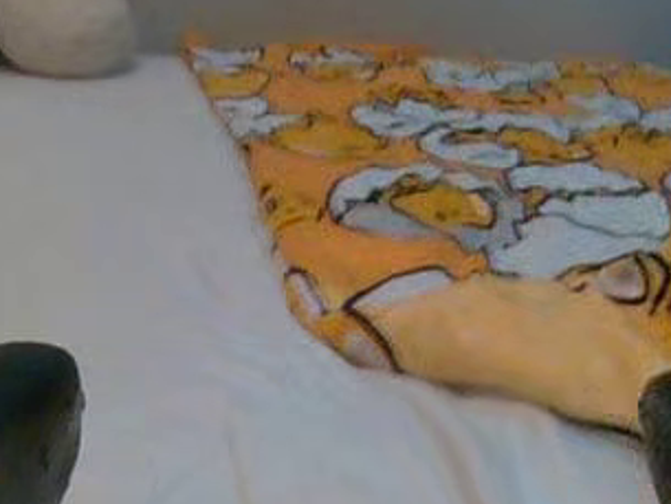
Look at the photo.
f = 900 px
Input: 70 centimetres — is the spot at (526, 463) closer than that to the camera?
Output: yes
Input: i need the depth for the spot at (269, 331)
A rough figure will do. Say it as you would aloud.
Output: fifty-eight centimetres
Input: What depth does the camera see the spot at (201, 311) at? A rough figure will do. Say it as you would aloud.
Output: sixty centimetres
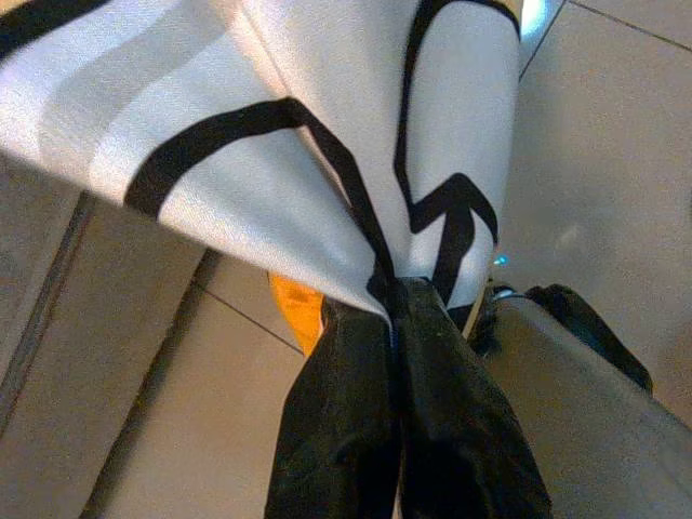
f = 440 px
Input: 30 centimetres — is the spot at (56, 297) closer than that to the camera?
Output: no
Input: i need the depth for the spot at (389, 111)
A rough figure will do. Say it as you would aloud.
Output: nine centimetres
Input: What depth does the camera see the spot at (597, 187) at? A rough figure will do. Say it as you would aloud.
Output: fifty-one centimetres
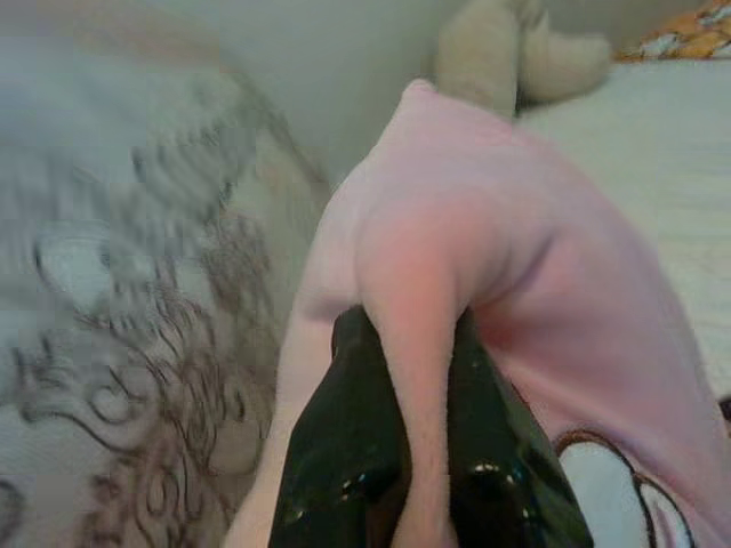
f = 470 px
Input: 11 centimetres — is the spot at (452, 246) closer than that to the camera?
Output: yes
Input: i need the depth for the spot at (433, 226)
A rough figure will do. Say it as you would aloud.
Output: eight centimetres
Input: What depth does the camera see the spot at (202, 486) at? A rough figure will do. Say it as you would aloud.
Output: eighteen centimetres
